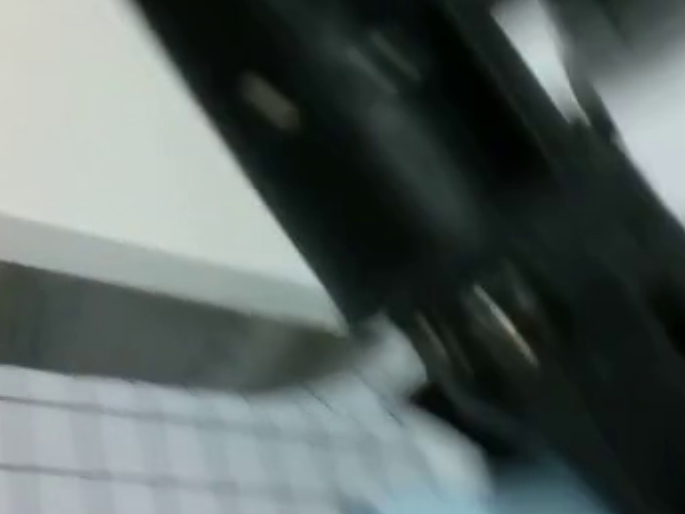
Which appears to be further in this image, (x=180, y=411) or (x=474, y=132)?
(x=180, y=411)

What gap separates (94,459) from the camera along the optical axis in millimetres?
617

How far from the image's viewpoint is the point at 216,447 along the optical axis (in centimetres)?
66.8

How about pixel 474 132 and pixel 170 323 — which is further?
pixel 170 323

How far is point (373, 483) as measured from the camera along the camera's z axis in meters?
0.712

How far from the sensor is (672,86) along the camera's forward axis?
0.654 metres

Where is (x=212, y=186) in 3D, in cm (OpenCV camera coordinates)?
(-8.3, -4.5, 76.9)

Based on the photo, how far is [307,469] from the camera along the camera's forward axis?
0.692 m

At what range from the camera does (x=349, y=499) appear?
0.690 meters

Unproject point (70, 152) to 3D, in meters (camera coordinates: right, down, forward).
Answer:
(-0.161, -0.062, 0.717)

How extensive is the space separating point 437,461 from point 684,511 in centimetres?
59.6

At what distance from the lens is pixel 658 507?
0.551 feet

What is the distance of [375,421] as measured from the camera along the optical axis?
75.9 cm

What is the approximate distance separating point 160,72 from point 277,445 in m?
0.296

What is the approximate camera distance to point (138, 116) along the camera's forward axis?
2.576ft

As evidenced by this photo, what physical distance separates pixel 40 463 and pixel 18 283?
0.140 metres

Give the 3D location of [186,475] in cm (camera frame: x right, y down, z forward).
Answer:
(-8.3, 11.6, 64.0)

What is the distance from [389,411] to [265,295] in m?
0.115

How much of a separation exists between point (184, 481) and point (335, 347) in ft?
0.674

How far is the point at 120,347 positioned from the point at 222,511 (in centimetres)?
16.5
